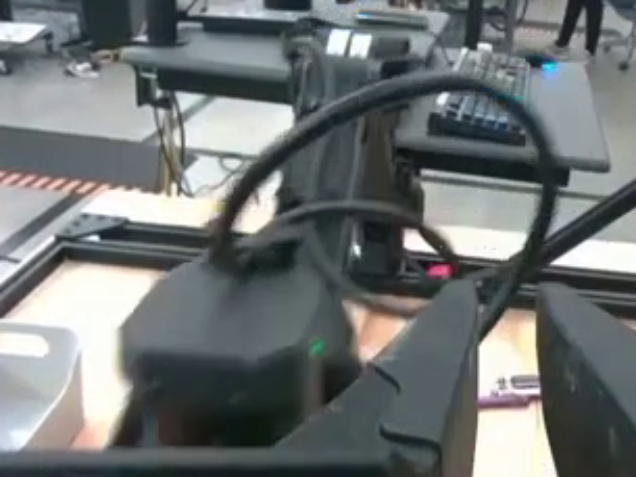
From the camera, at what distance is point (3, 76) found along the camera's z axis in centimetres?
407.3

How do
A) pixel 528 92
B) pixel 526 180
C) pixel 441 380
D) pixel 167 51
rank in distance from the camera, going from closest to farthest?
pixel 441 380 → pixel 526 180 → pixel 167 51 → pixel 528 92

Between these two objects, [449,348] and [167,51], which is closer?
[449,348]

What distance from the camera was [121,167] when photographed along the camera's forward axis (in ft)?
10.133

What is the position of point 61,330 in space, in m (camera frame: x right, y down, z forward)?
(-0.204, 0.074, 0.608)

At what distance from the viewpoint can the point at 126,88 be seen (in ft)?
13.015

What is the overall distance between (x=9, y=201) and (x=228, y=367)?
2.842 meters

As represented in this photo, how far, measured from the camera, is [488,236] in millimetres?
886

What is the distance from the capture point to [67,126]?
11.446 ft

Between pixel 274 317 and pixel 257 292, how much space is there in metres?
0.016

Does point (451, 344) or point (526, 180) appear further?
point (526, 180)

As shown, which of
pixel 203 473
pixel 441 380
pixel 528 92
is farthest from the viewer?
pixel 528 92

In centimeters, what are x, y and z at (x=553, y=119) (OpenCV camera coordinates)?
(42.1, -21.2, 114.8)

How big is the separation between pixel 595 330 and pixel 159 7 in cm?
116.0

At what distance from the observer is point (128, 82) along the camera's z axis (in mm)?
4076

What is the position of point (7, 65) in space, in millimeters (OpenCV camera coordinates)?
(-1769, -1017, 4257)

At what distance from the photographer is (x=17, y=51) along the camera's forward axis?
4.255 metres

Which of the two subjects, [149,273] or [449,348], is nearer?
[449,348]

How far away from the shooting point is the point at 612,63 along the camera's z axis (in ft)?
15.011

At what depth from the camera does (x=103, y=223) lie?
0.896m

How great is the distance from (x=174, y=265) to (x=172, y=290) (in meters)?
0.603

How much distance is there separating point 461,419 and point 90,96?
404.2 centimetres

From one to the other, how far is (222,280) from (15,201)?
9.174 ft
